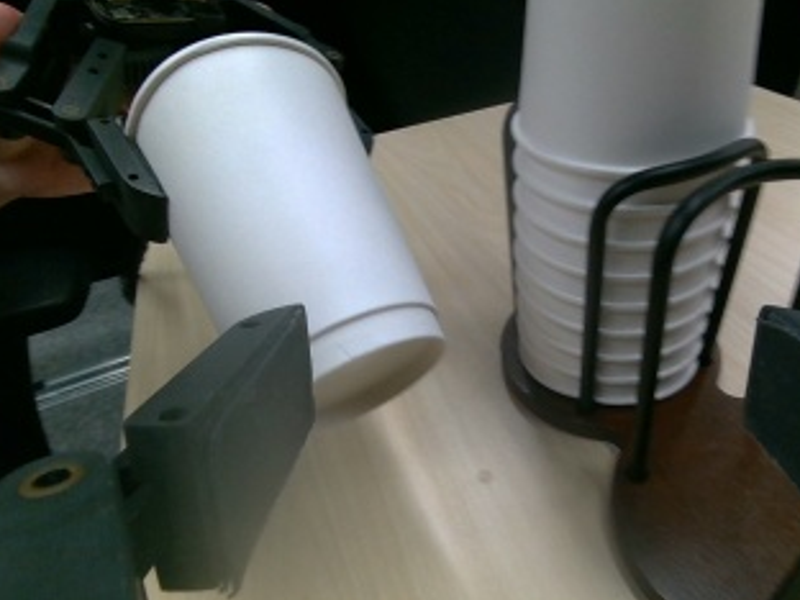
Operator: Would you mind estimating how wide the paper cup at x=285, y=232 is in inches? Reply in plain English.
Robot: Something like 2.5 inches.
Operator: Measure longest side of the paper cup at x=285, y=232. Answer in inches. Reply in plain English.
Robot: It's about 4.7 inches long.
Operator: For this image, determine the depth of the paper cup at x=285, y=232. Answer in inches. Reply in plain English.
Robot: About 6.1 inches.
